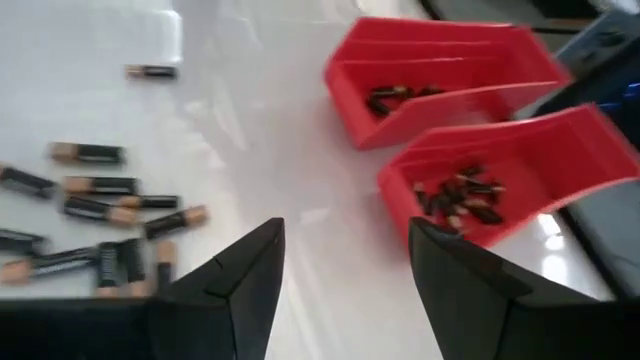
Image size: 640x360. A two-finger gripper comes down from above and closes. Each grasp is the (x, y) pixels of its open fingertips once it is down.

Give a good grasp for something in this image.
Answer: [[39, 153], [137, 160]]

